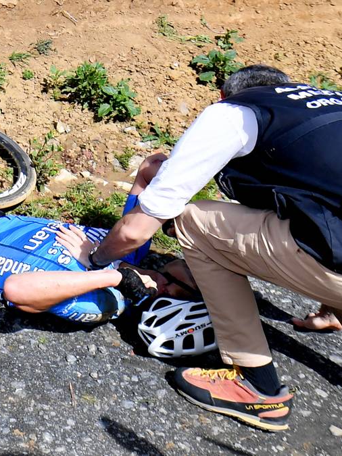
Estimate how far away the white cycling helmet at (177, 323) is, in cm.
345.5
